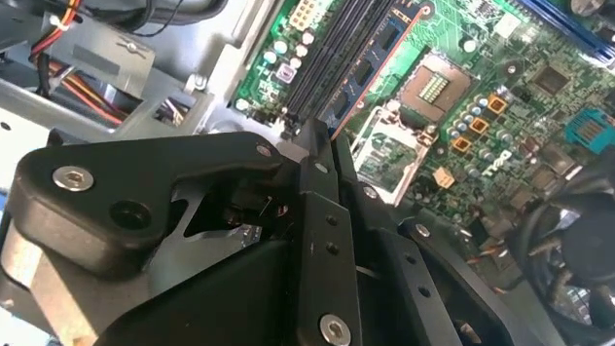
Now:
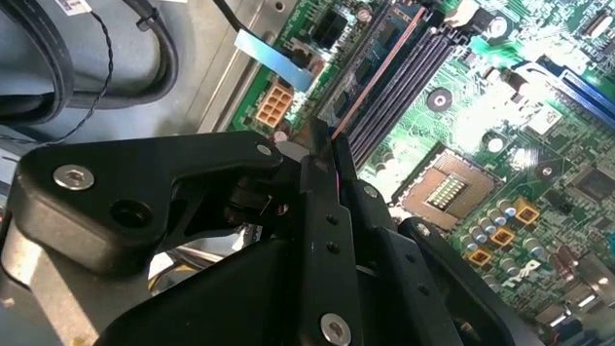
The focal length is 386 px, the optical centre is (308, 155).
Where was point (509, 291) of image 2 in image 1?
[488, 180]
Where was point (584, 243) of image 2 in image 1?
[545, 134]
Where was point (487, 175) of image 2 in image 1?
[464, 73]
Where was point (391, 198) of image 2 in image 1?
[391, 94]
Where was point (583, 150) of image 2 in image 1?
[538, 51]
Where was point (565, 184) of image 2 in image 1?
[527, 81]
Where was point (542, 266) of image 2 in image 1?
[513, 156]
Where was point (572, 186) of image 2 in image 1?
[532, 82]
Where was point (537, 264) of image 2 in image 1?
[509, 154]
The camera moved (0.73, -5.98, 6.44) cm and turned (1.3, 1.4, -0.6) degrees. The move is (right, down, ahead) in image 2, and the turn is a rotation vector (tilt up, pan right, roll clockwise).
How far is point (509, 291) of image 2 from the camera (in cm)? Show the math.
In image 1: (488, 180)
Lens distortion: small
With the camera's turn undone = (488, 180) rotated by (-1.3, -1.4, 0.6) degrees = (477, 190)
Parallax in y = 190 - 291 = -101 px
Pixels from centre = 190 - 155 = 35 px
Depth = (focal length × move down - pixels from centre × move ahead) / parallax = (386 × (-5.98) - 35 × 6.44) / (-101) = (-2308.28 - 225.4) / (-101) = -2533.68 / (-101) = 25.1 cm
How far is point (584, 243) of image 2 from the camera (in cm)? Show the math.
In image 1: (545, 134)
Lens distortion: small
With the camera's turn undone = (545, 134) rotated by (-1.3, -1.4, 0.6) degrees = (532, 145)
Parallax in y = 145 - 243 = -98 px
Pixels from centre = 145 - 155 = -10 px
Depth = (focal length × move down - pixels from centre × move ahead) / parallax = (386 × (-5.98) - (-10) × 6.44) / (-98) = (-2308.28 - (-64.4)) / (-98) = -2243.88 / (-98) = 22.9 cm
